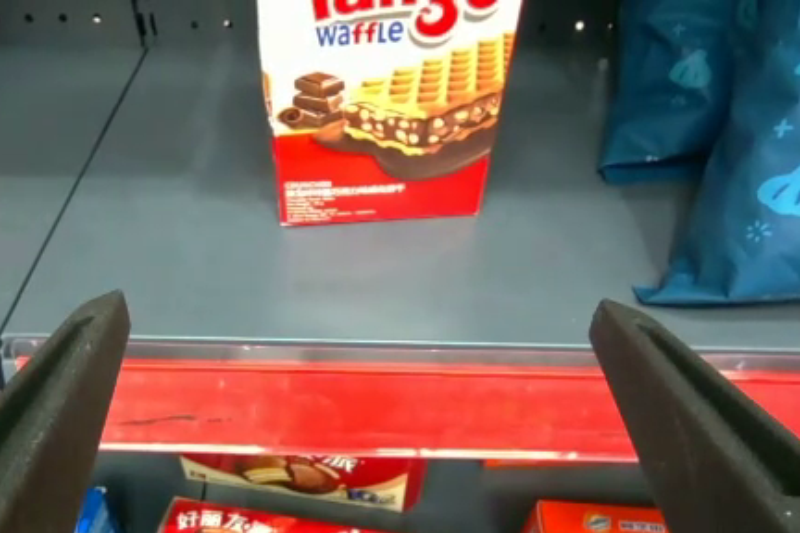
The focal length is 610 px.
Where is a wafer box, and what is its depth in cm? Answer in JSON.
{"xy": [384, 67], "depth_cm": 24.3}
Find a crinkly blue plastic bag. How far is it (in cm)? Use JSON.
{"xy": [799, 230], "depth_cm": 21.4}
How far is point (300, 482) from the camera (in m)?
0.63
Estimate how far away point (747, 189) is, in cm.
22.4
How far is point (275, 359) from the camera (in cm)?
24.4
